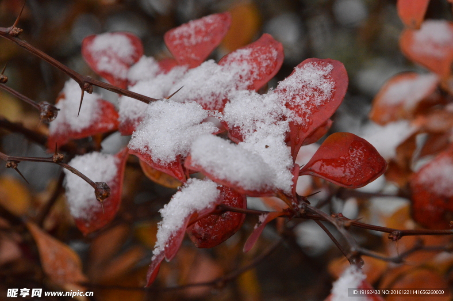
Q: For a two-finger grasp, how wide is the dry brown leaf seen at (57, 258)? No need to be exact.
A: 10 millimeters
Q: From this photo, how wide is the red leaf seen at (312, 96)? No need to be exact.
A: 13 millimeters
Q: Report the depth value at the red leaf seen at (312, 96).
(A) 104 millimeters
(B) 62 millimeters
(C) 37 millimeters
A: A
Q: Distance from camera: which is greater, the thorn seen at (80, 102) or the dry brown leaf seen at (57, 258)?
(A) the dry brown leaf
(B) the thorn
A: A
